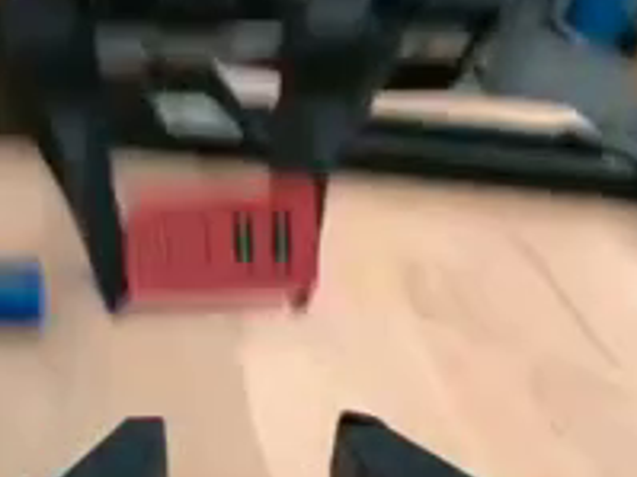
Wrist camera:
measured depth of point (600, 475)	0.438 m.
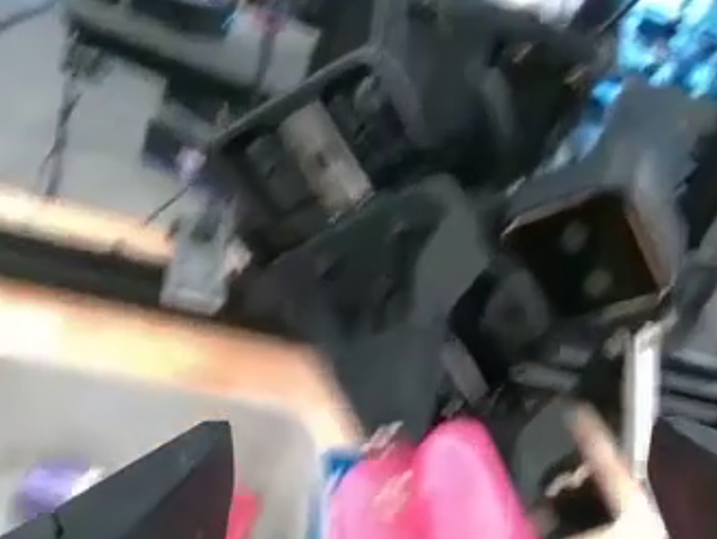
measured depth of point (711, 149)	0.624 m.
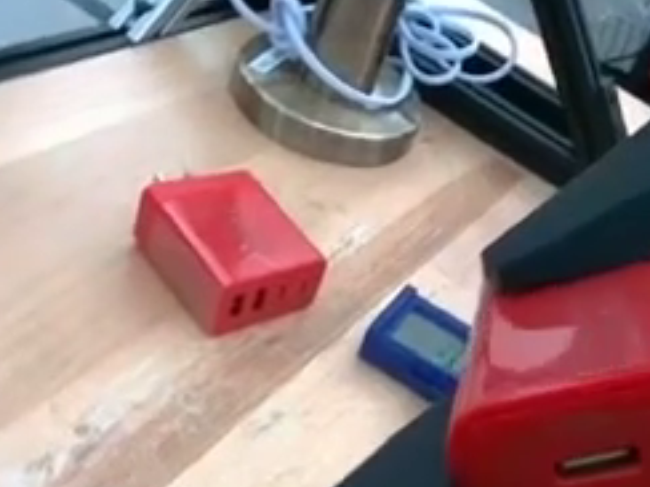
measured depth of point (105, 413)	0.282 m.
